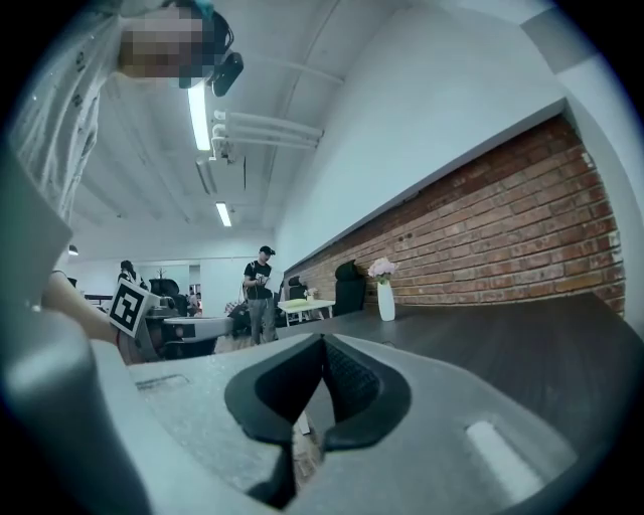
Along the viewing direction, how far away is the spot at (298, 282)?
2.69 m
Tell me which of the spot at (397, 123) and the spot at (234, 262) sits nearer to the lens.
the spot at (397, 123)
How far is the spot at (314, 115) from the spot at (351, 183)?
1.41 m
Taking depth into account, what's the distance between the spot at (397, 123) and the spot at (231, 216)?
4.03 m
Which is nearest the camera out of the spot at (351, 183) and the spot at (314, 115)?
the spot at (351, 183)
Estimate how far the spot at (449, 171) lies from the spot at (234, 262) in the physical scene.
4.59 m
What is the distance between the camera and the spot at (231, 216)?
3.56 m
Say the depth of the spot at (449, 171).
0.58 m
